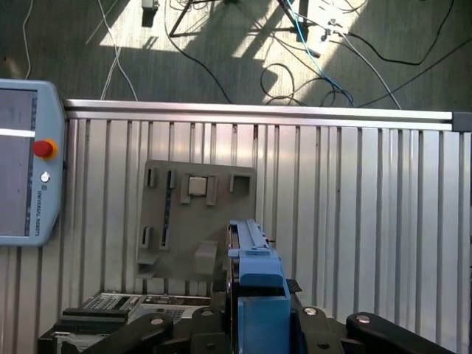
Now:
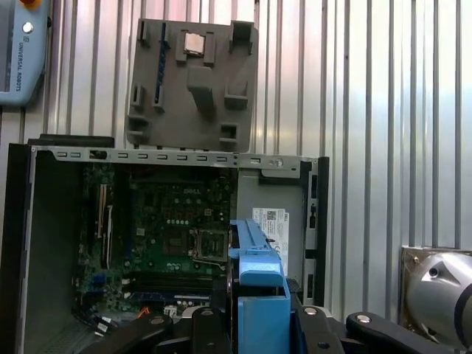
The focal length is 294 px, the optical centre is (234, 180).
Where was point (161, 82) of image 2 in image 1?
[168, 225]
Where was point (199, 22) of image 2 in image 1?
[201, 163]
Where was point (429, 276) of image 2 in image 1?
out of view
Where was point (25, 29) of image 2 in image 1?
[43, 179]
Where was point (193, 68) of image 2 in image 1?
[198, 256]
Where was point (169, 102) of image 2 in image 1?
[175, 242]
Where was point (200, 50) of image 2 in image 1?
[203, 192]
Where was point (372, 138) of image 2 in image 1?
[361, 268]
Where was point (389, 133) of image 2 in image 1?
[376, 263]
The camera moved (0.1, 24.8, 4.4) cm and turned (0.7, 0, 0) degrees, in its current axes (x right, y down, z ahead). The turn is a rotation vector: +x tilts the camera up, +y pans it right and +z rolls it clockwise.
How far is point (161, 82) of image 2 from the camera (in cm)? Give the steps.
Same point in image 1: (168, 225)
Lens distortion: small
Corrected for the turn = (168, 225) rotated by (-0.7, 0, 0) degrees = (168, 229)
Shift in y = 229 - 82 = 147 px
Pixels from centre = 229 - 180 = 49 px
Depth = (focal length * move down - pixels from centre * move ahead) / shift = (294 * 24.8 - 49 * 4.4) / 147 = (7291.2 - 215.6) / 147 = 7075.6 / 147 = 48.1 cm
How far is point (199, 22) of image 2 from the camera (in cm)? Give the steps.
Same point in image 1: (201, 163)
Lens distortion: small
Corrected for the turn = (201, 163) rotated by (-0.7, 0, 0) degrees = (201, 167)
Shift in y = 167 - 22 = 145 px
Pixels from centre = 167 - 180 = -13 px
Depth = (focal length * move down - pixels from centre * move ahead) / shift = (294 * 24.8 - (-13) * 4.4) / 145 = (7291.2 - (-57.2)) / 145 = 7348.4 / 145 = 50.7 cm
